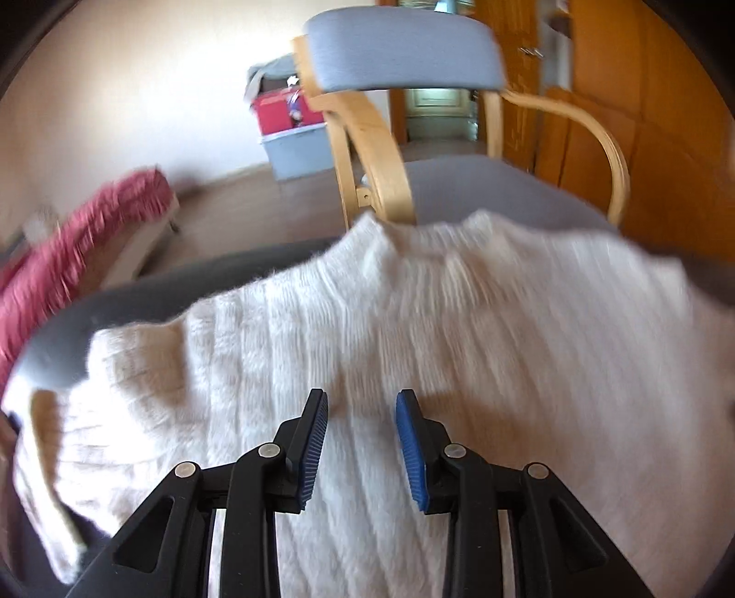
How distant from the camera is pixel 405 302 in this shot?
163 mm

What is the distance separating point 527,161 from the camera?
142.5 cm

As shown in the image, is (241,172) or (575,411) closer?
(575,411)

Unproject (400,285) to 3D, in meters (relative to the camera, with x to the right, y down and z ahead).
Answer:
(0.023, -0.021, 0.170)

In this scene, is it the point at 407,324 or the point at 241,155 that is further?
the point at 241,155

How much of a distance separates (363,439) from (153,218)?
1.676 meters

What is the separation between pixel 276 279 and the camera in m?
0.187

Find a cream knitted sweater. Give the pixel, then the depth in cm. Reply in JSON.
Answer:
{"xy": [414, 322], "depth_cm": 15.4}

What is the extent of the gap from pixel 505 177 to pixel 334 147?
36.2 centimetres

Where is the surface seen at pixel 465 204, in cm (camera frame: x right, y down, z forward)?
(16.7, -18.6, 40.6)

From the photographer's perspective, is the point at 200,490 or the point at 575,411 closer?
the point at 200,490

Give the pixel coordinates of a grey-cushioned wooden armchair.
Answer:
(404,69)

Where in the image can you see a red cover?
[83, 258]

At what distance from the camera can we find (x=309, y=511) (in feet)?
0.324

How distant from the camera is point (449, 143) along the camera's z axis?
2033mm

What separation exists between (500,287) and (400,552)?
0.509 feet

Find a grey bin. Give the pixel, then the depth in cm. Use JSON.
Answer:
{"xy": [294, 134], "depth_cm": 145.6}

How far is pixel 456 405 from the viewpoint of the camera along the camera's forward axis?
4.81 inches

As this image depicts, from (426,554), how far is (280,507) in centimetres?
6.7

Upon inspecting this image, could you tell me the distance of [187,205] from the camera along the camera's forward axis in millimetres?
1798

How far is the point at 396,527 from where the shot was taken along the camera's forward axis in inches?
3.63
